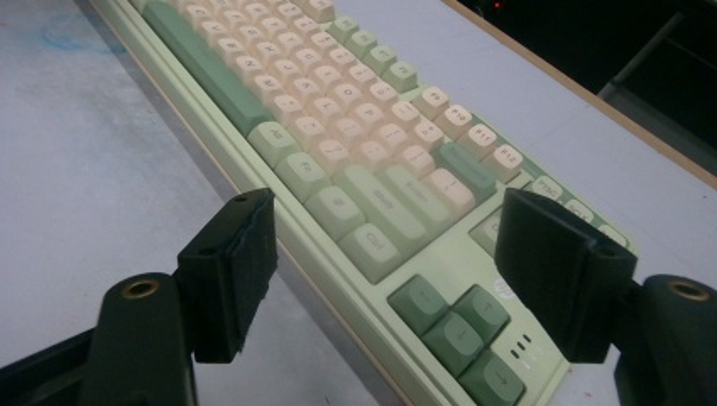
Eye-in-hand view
- Which 3D move takes the Ctrl key at <367, 246> to the keyboard at <322, 124>, stated as camera left/right, up/down and forward/back distances? (in centimeters)
- Left by 2.3 cm; up by 5.9 cm; forward by 4.5 cm.
- Is the Ctrl key less than 4.5 cm wide? Reply YES or NO.
- YES.
